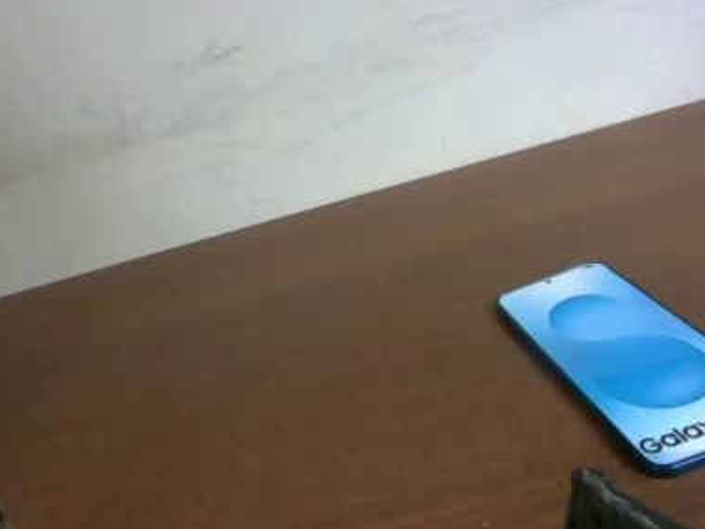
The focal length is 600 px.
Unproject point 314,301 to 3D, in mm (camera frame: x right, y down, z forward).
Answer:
(-31, 29, 471)

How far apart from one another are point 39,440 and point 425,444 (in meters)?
0.269

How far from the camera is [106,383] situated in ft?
1.439

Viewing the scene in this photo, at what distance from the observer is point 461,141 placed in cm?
61.6

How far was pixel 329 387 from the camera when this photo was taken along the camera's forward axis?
0.379 metres

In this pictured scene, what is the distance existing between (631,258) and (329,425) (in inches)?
9.22

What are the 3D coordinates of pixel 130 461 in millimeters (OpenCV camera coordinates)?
(-139, 123, 359)

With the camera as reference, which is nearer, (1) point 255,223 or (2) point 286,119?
(2) point 286,119

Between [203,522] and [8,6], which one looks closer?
[203,522]

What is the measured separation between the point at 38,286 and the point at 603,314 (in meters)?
0.560

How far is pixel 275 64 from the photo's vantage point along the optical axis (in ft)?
1.840

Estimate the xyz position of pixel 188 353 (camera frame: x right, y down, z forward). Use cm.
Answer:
(-12.6, 6.8, 44.9)

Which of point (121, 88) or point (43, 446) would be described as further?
point (121, 88)

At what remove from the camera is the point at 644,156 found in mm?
550

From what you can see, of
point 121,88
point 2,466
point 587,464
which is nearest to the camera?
point 587,464

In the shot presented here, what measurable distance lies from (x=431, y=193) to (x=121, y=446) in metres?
0.361

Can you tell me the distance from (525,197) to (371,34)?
201mm

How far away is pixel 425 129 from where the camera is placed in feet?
1.988

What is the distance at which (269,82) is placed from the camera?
568mm

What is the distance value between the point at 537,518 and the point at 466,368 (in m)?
0.109

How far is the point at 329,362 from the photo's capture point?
1.314ft

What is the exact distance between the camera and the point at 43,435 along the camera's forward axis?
0.401m

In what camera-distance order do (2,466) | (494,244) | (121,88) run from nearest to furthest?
1. (2,466)
2. (494,244)
3. (121,88)
